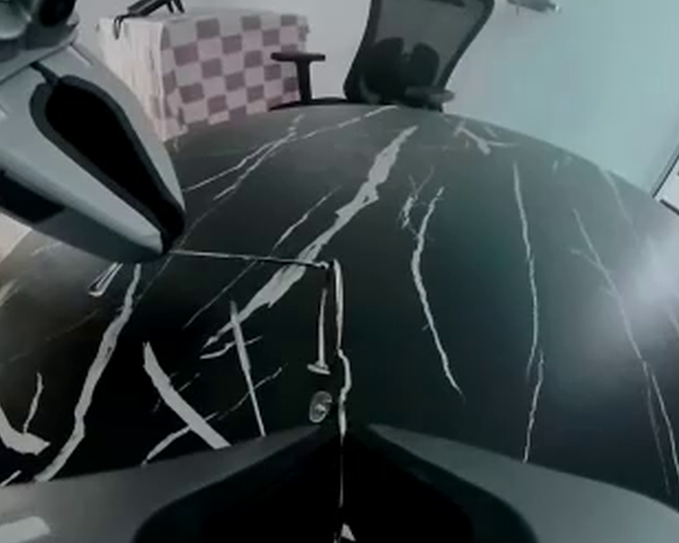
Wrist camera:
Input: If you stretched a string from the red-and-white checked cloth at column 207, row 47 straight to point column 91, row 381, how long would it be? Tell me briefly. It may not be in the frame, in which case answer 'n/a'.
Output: Estimated: 1207 millimeters.
